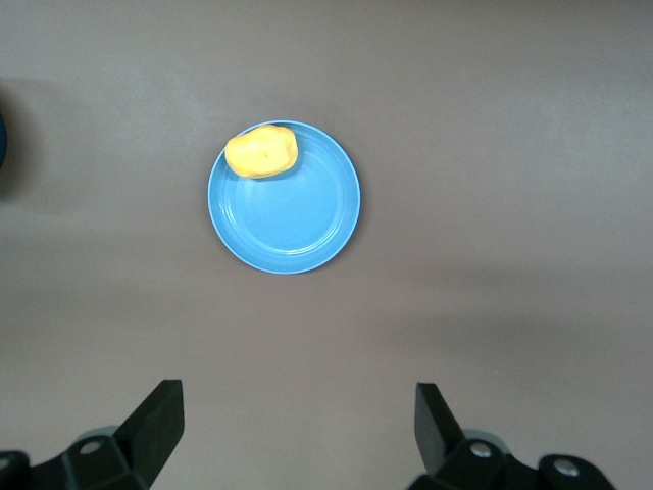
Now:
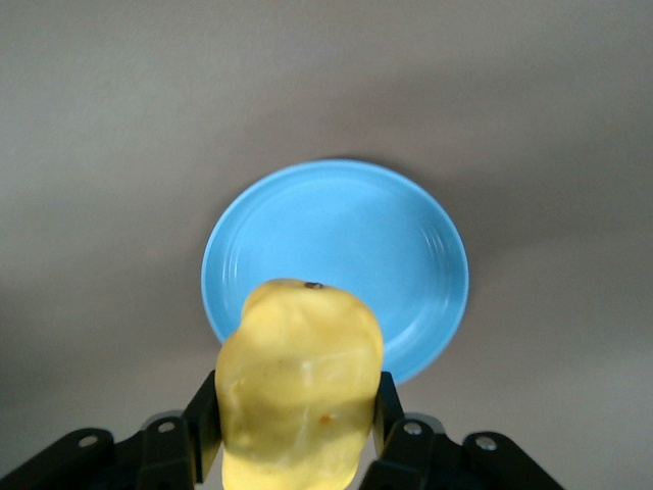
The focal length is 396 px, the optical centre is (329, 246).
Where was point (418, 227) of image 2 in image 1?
[340, 179]
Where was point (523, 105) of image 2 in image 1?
[411, 135]
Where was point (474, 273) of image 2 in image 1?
[364, 221]
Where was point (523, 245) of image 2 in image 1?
[395, 214]
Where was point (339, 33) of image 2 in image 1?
[331, 68]
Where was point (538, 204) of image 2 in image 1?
[407, 192]
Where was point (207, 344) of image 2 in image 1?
[195, 214]
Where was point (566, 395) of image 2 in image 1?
[400, 326]
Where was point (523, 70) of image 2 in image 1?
[414, 118]
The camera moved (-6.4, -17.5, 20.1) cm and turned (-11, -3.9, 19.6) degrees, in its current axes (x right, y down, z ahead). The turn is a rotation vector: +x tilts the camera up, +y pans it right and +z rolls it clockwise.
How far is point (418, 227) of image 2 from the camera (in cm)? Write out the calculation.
In image 1: (340, 179)
Lens distortion: small
Without the rotation = (340, 179) rotated by (11, 3.9, -19.6) degrees = (330, 94)
Parallax in y = 94 - 227 = -133 px
Pixels from centre = 94 - 246 = -152 px
Depth = (focal length · move down - pixels from centre · move ahead) / parallax = (396 · (-17.5) - (-152) · 20.1) / (-133) = (-6930 - (-3055.2)) / (-133) = -3874.8 / (-133) = 29.1 cm
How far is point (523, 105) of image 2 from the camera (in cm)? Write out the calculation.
In image 1: (411, 135)
Lens distortion: small
Without the rotation = (411, 135) rotated by (11, 3.9, -19.6) degrees = (387, 17)
Parallax in x = 387 - 523 = -136 px
Pixels from centre = 387 - 329 = 58 px
Depth = (focal length · move right - pixels from centre · move ahead) / parallax = (396 · (-6.4) - 58 · 20.1) / (-136) = (-2534.4 - 1165.8) / (-136) = -3700.2 / (-136) = 27.2 cm
